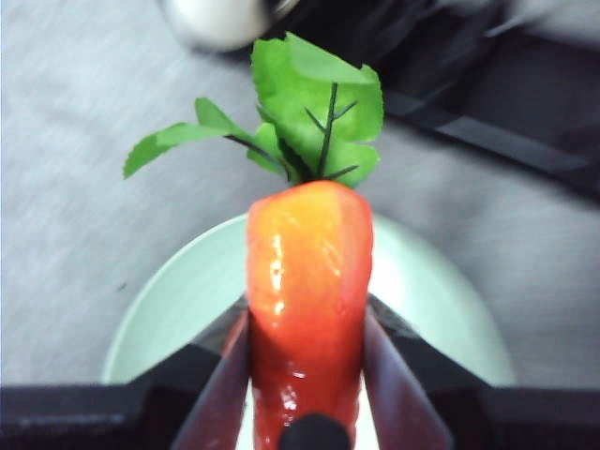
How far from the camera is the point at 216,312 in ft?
0.857

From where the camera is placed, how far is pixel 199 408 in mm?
77

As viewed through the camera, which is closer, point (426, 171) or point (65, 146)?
point (426, 171)

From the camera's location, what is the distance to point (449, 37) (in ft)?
0.940

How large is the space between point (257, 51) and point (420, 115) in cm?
16.8

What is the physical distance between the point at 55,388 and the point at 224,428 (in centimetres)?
4.7

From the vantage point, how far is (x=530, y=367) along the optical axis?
213mm

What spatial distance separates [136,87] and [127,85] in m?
0.010

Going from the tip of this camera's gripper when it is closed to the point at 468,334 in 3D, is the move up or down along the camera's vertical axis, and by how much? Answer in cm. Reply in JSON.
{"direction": "down", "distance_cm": 3.3}

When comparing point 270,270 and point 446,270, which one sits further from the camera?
point 446,270

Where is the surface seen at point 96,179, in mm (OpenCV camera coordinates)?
(-166, -35, 333)

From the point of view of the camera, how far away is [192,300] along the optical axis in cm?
26.7

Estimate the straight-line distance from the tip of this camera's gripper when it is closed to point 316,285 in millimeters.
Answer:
32

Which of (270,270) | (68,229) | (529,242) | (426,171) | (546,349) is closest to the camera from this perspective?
(270,270)

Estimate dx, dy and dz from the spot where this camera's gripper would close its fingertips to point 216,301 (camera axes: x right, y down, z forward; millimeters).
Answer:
(-57, 23, 131)

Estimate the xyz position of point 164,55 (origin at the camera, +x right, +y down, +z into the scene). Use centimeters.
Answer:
(-12.9, -15.1, 38.2)

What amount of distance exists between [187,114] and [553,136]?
26.2 cm

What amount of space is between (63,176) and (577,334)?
14.53 inches

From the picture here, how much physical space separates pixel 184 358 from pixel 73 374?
0.220 meters

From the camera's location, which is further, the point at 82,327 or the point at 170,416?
the point at 82,327

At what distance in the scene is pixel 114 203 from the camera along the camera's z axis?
31.8cm

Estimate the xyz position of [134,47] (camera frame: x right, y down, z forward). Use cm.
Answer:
(-16.2, -16.5, 39.7)

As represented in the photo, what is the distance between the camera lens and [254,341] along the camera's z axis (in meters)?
0.112

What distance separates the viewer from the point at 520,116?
0.883 ft

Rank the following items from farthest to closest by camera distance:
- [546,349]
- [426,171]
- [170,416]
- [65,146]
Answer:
[65,146]
[426,171]
[546,349]
[170,416]

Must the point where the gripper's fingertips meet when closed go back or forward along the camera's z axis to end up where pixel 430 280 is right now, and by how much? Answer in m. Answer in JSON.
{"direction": "forward", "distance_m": 0.107}

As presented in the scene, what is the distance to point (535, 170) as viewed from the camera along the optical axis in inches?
9.81
